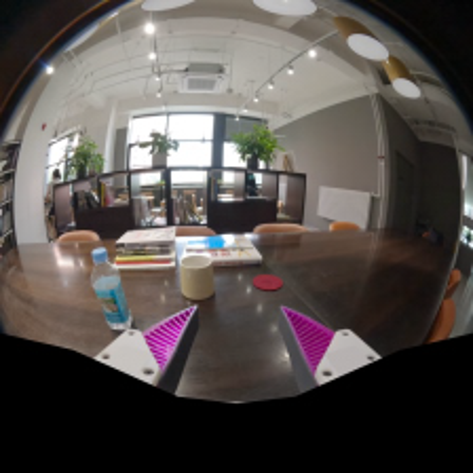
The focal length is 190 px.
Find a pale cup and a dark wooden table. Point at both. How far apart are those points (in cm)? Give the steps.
Pale cup: pixel (195, 273), depth: about 41.6 cm
Dark wooden table: pixel (360, 286), depth: about 48.0 cm
Offset across the image: about 49.7 cm
Depth offset = 48.0 - 41.6 = 6.4 cm
Distance = sqrt(offset across the image^2 + depth offset^2) = sqrt(49.7^2 + 6.4^2) = 50.1 cm
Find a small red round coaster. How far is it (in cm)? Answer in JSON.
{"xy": [267, 281], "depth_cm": 52.5}
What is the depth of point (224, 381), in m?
0.218
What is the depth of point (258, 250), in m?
0.785
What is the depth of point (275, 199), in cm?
190.0
